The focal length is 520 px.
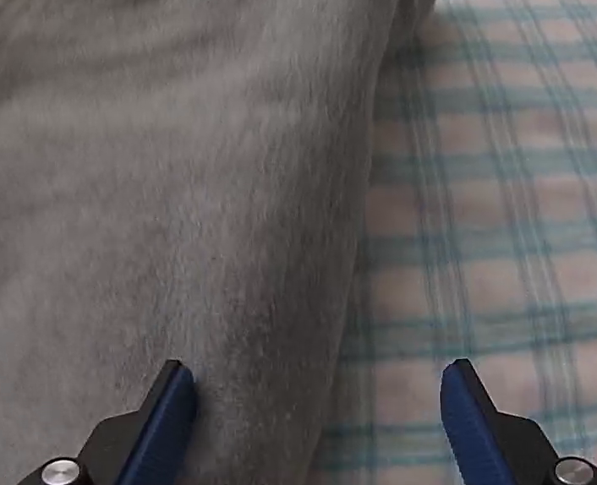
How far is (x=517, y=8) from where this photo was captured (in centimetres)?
24.5

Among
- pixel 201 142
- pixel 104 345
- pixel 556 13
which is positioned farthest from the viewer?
pixel 556 13

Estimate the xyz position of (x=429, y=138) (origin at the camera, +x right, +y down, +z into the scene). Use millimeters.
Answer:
(53, -42, 204)

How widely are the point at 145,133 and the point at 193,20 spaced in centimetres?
5.7

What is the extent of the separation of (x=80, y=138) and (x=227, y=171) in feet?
0.231

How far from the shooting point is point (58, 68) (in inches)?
7.85

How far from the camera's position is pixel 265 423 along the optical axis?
11.5 centimetres

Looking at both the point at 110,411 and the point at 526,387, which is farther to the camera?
the point at 526,387

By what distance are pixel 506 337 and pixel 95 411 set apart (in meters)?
0.124

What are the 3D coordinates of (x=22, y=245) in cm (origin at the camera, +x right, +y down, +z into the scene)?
(-9.3, 0.1, 15.8)

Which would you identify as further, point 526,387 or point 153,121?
point 153,121

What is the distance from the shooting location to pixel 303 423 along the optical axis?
12.2 cm

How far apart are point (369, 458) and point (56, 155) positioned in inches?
5.89

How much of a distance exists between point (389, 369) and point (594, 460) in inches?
2.85

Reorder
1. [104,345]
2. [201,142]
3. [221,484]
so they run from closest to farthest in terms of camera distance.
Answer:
1. [221,484]
2. [104,345]
3. [201,142]

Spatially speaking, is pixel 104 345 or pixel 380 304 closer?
pixel 104 345

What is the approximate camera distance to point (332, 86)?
0.483 ft

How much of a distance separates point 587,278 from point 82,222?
0.170 metres

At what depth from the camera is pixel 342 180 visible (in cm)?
14.1

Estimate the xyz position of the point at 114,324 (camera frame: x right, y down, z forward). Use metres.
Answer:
(-0.049, 0.022, 0.132)

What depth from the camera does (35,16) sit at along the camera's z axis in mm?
211

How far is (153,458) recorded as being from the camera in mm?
86

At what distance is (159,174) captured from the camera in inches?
6.12
